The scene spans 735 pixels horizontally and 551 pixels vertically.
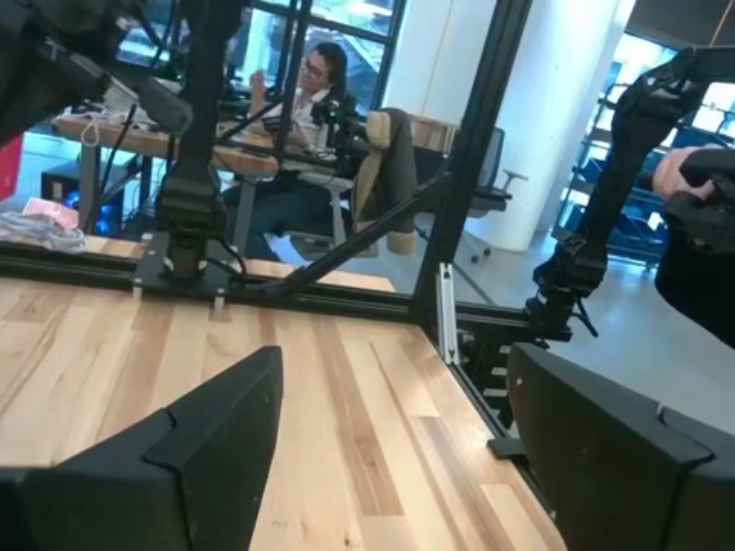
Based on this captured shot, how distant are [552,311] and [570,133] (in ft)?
13.65

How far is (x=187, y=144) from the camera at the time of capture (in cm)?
60.3

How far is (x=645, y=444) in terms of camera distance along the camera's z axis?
2.55 inches

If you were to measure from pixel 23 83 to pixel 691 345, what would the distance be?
14.007ft

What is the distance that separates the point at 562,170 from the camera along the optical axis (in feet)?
15.87

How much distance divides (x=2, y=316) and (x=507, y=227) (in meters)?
4.50

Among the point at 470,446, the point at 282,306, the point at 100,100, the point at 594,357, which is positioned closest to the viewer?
the point at 100,100

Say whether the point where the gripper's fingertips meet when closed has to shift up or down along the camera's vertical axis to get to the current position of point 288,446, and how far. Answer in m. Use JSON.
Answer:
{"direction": "down", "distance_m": 0.139}

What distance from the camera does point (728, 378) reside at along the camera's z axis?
320.4 cm

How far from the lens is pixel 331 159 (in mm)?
2175

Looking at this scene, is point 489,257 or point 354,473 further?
point 489,257

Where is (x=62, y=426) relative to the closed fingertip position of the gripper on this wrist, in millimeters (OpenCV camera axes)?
(-268, 108, 302)

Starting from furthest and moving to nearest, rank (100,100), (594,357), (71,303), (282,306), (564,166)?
(564,166), (594,357), (282,306), (71,303), (100,100)

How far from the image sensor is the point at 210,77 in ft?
1.88

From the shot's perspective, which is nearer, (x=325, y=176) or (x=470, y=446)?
(x=470, y=446)

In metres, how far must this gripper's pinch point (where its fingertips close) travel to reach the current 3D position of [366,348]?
0.57

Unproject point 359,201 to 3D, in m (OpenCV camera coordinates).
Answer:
(-0.041, -0.353, 2.369)

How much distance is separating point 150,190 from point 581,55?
3.63m

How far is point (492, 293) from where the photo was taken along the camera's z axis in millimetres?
3541

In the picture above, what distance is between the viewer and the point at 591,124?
475.0 centimetres

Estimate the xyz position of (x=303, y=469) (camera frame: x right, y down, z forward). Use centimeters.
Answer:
(-5.6, 17.1, 43.5)

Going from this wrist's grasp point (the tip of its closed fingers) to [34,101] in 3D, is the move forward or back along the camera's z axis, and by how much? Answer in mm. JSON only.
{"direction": "forward", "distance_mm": 201}

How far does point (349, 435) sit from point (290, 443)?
0.06 metres

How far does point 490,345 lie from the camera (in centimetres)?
82.7

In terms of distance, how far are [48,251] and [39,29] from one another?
0.46 m

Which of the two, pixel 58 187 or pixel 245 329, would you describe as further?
pixel 58 187

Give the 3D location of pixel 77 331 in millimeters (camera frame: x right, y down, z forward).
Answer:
(-326, 63, 547)
